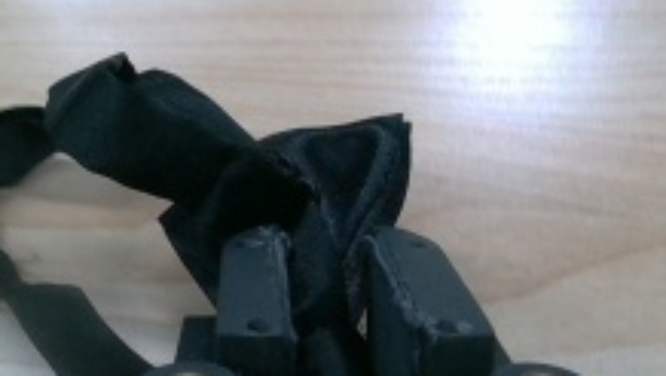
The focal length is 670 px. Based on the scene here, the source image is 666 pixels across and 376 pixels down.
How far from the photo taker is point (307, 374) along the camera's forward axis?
0.091 meters

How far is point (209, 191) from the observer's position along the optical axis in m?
0.103

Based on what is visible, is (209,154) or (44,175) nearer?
(209,154)

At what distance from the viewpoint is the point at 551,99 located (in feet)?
0.532

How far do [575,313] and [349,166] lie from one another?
0.166 feet

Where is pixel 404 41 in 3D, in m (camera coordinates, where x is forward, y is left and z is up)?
(0.179, -0.018, 0.038)

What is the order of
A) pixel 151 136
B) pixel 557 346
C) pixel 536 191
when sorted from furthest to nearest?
pixel 536 191, pixel 557 346, pixel 151 136

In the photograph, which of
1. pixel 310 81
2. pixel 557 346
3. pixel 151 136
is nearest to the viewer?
pixel 151 136

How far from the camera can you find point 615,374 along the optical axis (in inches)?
4.60

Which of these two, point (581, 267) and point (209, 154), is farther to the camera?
point (581, 267)

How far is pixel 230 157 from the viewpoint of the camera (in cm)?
10.0

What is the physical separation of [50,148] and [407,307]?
0.105 metres

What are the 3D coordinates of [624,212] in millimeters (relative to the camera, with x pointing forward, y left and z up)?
(140, -59, -5)

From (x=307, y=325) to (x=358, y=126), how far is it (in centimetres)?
4.0

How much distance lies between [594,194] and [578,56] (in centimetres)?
4.4

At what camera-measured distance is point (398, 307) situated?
0.269ft

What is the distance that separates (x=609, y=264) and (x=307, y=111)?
7.5 centimetres

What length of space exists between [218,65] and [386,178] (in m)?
0.080

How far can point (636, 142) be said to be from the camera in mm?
152

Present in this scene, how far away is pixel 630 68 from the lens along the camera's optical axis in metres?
0.167

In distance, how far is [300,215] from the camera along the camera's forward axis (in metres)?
0.109

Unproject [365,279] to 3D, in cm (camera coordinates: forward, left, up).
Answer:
(9.8, -0.5, -1.4)
